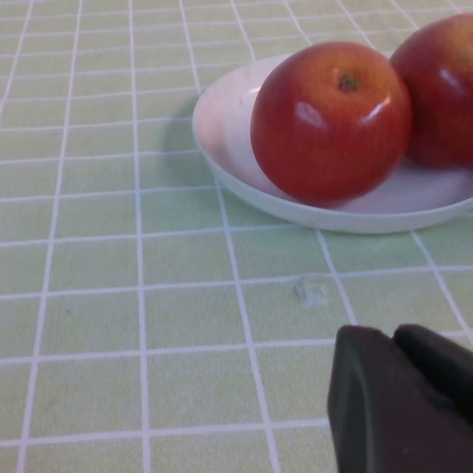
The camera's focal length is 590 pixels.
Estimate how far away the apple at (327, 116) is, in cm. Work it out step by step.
Actual size ≈ 7.8 cm
Edges: (301, 50), (359, 195)
Apparent size = √((359 - 301)² + (195 - 50)²) = 156 px
Depth = focal length × actual size / apparent size = 590 × 7.8 / 156 = 29.5 cm
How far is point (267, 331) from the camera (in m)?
0.271
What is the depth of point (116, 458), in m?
0.230
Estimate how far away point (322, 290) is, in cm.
28.8
